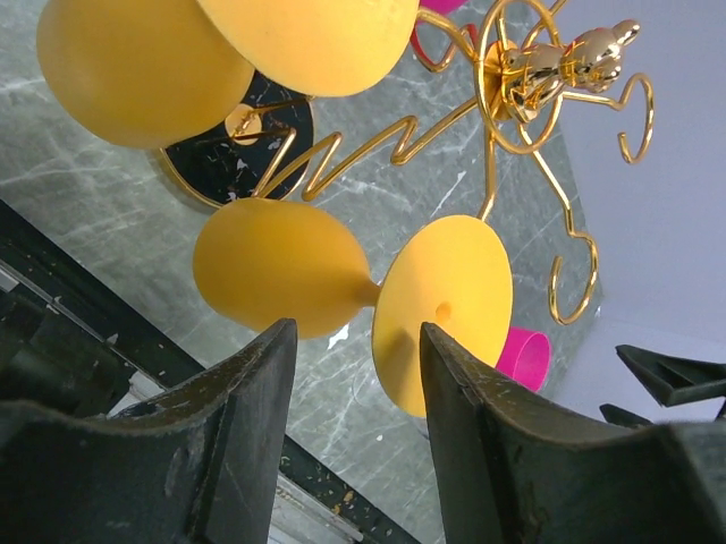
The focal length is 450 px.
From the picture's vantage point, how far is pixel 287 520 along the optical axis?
1.717ft

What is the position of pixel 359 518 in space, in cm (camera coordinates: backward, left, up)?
(-62.6, 0.4, -34.6)

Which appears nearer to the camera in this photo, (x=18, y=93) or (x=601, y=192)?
(x=18, y=93)

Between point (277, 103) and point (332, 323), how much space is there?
0.269m

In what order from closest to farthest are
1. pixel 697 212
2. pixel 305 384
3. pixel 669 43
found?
pixel 305 384, pixel 669 43, pixel 697 212

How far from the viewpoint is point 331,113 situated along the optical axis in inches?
18.80

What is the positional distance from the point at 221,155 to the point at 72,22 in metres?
0.225

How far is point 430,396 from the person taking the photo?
0.410 feet

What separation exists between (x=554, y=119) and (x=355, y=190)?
31.8 centimetres

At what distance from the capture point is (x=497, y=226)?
717 millimetres

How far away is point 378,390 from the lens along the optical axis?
1.941ft

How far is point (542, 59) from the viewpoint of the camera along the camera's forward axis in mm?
178

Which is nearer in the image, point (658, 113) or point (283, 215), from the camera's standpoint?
point (283, 215)

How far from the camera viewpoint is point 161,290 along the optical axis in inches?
15.33

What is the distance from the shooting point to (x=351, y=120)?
495mm

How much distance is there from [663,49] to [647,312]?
0.611 metres

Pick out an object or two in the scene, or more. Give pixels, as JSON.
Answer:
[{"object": "wine glass rack", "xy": [522, 79]}, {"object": "yellow wine glass", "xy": [284, 266]}]

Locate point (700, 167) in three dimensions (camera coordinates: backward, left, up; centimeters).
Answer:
(-70.0, -54.0, 17.2)
